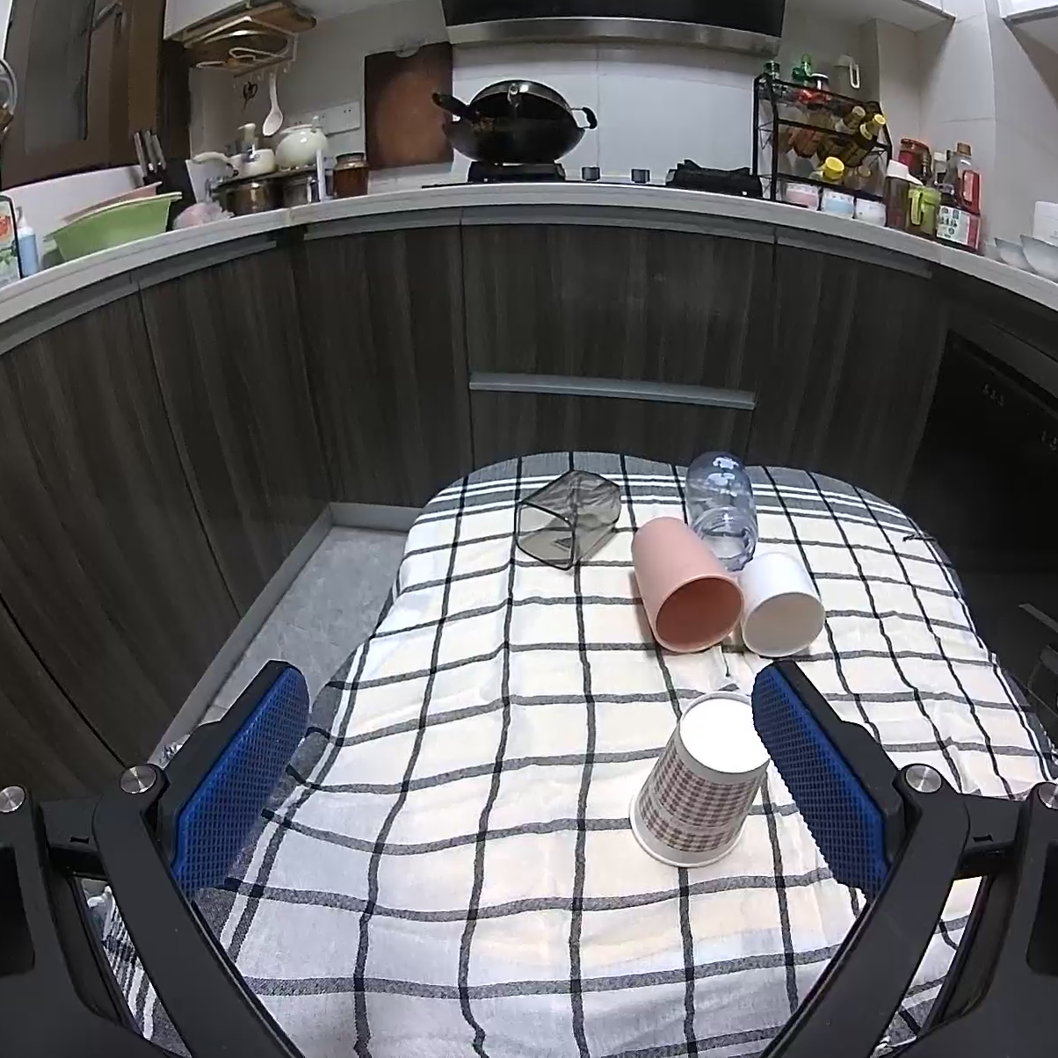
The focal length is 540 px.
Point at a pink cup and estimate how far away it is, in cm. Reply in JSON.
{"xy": [699, 623], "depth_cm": 41.4}
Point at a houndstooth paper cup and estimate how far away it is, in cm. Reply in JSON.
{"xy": [690, 809], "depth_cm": 23.8}
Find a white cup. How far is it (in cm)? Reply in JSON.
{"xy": [782, 615], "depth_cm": 37.9}
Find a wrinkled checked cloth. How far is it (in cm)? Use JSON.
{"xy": [440, 881], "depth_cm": 24.9}
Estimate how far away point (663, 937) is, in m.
0.220
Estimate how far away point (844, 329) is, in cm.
90.7
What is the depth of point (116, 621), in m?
0.607
